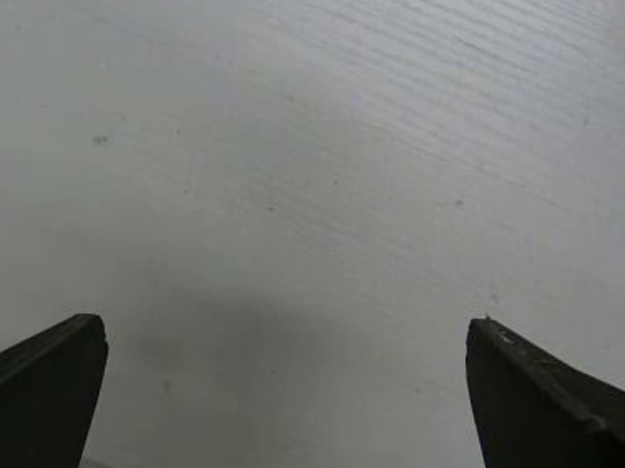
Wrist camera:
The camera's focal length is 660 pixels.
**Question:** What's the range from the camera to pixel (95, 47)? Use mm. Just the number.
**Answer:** 251

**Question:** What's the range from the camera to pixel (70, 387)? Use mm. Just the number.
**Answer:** 128

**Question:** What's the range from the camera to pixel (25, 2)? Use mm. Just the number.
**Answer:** 248

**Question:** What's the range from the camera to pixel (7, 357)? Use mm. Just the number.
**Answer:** 113

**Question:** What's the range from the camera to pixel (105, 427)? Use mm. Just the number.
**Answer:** 278

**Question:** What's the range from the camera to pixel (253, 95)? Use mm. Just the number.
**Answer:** 255

